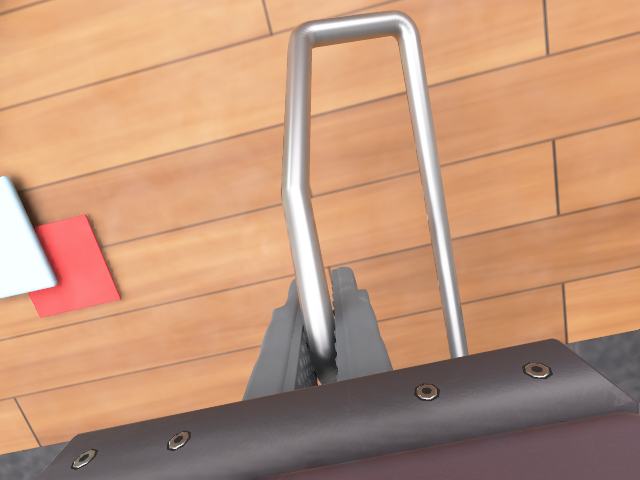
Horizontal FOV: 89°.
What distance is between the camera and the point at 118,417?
1.210 ft

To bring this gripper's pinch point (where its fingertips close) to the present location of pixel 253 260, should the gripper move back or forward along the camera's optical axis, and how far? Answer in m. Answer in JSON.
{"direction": "forward", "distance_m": 0.138}

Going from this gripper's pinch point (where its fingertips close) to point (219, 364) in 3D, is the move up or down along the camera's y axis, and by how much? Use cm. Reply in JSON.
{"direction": "down", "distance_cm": 10.5}

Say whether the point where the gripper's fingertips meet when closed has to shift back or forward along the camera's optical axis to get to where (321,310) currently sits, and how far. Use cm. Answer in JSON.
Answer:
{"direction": "back", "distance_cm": 6.4}

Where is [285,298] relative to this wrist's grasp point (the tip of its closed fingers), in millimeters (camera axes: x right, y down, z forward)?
(-38, 31, 147)

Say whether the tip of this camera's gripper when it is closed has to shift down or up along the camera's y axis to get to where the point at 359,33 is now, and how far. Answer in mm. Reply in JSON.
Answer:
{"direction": "up", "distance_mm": 132}

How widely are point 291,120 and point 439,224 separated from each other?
0.11 m

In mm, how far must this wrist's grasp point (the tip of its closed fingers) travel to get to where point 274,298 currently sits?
159

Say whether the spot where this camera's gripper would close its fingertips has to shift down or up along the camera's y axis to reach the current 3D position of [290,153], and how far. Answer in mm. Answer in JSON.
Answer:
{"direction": "up", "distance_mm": 64}

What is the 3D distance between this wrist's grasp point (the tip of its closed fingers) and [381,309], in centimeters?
16.6

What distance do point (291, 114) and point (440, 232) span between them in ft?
0.37

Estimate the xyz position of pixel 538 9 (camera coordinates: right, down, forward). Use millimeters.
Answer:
(179, -188, 266)

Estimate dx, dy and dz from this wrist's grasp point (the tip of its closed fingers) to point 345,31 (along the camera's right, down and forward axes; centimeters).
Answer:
(0.9, -13.1, -2.4)

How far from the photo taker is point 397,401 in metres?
0.06

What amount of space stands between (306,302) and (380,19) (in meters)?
0.14

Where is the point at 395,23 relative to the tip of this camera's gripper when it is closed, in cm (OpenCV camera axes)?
(3.6, -14.0, -1.7)

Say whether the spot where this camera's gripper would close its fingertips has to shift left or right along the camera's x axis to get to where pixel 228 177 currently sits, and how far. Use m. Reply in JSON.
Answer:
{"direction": "left", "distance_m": 0.088}

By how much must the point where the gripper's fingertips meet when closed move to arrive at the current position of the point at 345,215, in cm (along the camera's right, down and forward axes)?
(2.1, -5.2, 12.6)

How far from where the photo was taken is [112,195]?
0.31 metres

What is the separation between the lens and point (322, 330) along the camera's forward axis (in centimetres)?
11.8
